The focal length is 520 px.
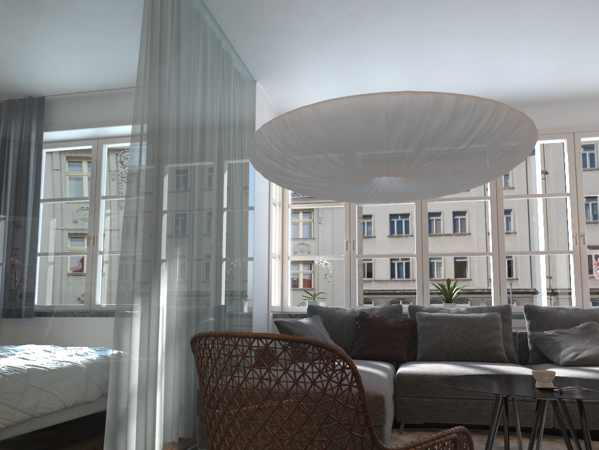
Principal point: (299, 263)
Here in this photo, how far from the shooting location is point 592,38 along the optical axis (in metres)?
3.76

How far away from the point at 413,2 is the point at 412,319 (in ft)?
7.75

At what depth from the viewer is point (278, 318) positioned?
4844mm

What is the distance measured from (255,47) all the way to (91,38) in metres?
1.96

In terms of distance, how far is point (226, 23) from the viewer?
141 inches

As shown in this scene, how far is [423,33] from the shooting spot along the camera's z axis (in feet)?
12.1

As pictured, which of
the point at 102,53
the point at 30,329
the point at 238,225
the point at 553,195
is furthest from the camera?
the point at 553,195

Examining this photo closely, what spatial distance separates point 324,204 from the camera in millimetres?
5205

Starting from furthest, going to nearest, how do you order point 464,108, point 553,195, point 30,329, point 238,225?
1. point 553,195
2. point 238,225
3. point 464,108
4. point 30,329

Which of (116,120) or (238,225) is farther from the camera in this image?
(238,225)

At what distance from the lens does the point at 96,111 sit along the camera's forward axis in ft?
7.14

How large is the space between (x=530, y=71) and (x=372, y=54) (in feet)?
4.46

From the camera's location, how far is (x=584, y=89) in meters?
4.58

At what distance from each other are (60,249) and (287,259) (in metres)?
3.37

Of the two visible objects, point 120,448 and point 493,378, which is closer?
point 120,448

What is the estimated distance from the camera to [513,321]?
441 centimetres

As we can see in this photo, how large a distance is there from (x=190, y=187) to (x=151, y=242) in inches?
23.8

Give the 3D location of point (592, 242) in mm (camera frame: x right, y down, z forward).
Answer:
(27412, -1972, 48434)

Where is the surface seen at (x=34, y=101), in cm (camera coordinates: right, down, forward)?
(-93, -57, 181)

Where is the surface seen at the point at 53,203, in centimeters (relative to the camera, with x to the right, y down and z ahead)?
(-90, -22, 190)

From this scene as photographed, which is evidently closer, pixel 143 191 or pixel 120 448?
pixel 120 448

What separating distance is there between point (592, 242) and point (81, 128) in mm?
54328

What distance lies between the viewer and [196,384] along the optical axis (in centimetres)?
313
